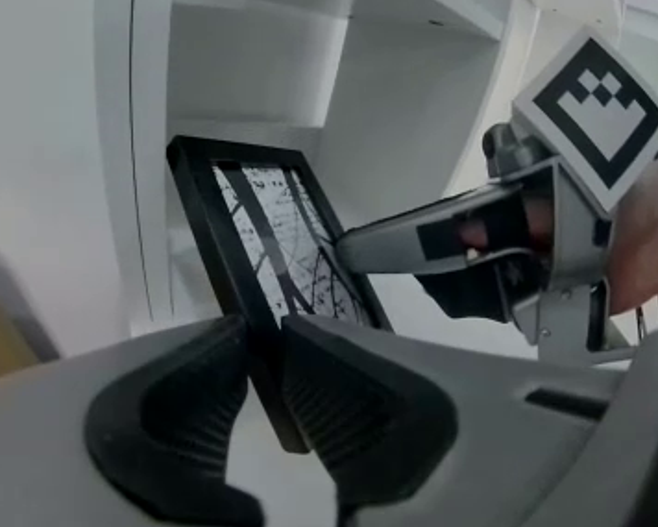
The z-distance from the camera to the shelf side wall at [146, 32] is 0.07 m.
The z-distance from the camera to pixel [230, 98] is 0.32 m.
The z-distance from the camera to pixel [355, 433] is 0.08 m.
The z-distance from the camera to pixel [438, 217] is 0.14 m.
The z-distance from the camera to pixel [387, 265] is 0.16 m.
